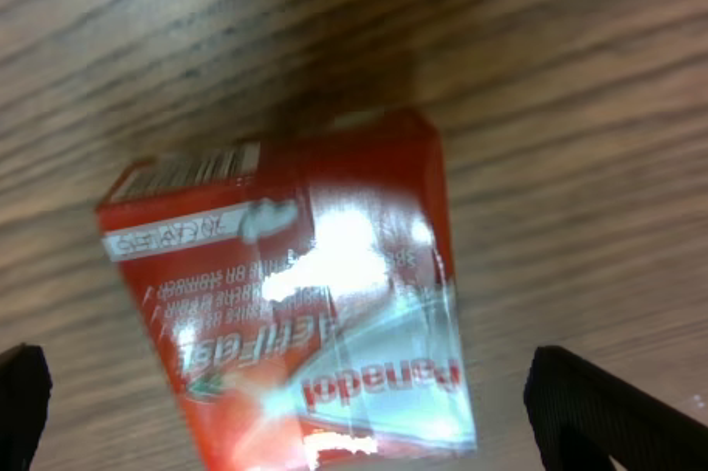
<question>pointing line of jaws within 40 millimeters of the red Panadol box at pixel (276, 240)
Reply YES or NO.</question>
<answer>YES.</answer>
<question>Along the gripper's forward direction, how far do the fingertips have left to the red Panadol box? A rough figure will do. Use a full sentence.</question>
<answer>Ignoring sideways offset, the red Panadol box is ahead of the fingertips along the tool axis by 16 millimeters.</answer>
